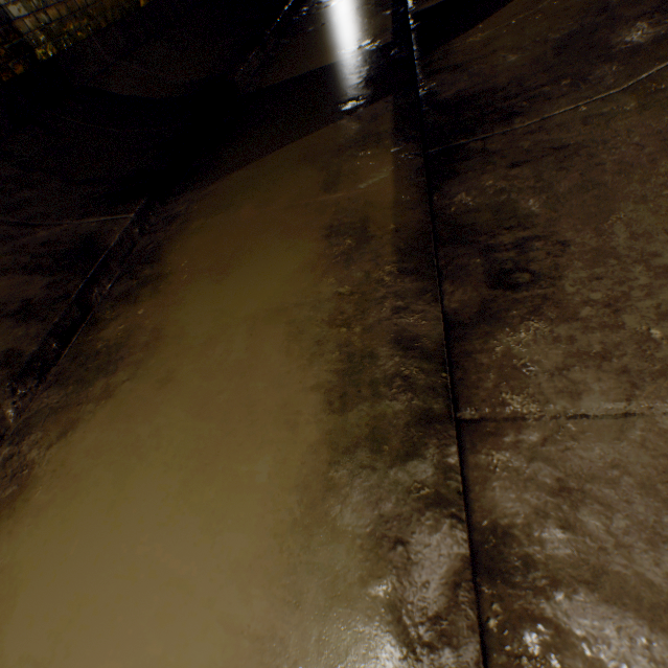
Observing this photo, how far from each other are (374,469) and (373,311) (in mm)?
546

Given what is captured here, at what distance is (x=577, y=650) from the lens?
0.51 metres

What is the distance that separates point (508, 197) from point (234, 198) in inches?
59.5

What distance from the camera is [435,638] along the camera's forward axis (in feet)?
2.16

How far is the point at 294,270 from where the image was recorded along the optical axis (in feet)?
4.77

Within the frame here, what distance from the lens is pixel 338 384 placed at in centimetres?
106

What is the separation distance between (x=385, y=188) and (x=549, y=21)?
4.47 ft

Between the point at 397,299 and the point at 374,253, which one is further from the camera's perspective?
the point at 374,253

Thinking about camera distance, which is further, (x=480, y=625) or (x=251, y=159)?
(x=251, y=159)

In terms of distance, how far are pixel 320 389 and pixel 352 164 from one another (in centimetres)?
140

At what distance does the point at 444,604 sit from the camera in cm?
68

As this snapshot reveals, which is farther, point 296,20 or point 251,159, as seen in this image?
point 296,20

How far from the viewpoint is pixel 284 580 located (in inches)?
30.7

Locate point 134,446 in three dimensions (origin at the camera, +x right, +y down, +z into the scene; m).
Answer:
(-0.67, 0.38, 1.12)

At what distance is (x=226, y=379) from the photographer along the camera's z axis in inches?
46.7

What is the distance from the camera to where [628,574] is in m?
0.54

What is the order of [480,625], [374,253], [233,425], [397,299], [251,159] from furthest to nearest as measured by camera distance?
[251,159] > [374,253] > [397,299] > [233,425] > [480,625]

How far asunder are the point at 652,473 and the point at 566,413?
0.52ft

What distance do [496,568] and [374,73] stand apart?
3230mm

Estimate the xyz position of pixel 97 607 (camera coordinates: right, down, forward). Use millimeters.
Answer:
(-602, 698, 850)

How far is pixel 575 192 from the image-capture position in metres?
1.07

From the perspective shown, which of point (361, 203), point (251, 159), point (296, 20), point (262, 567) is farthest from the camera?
point (296, 20)

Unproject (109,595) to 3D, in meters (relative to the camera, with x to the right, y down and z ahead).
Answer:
(-0.58, 0.67, 0.86)
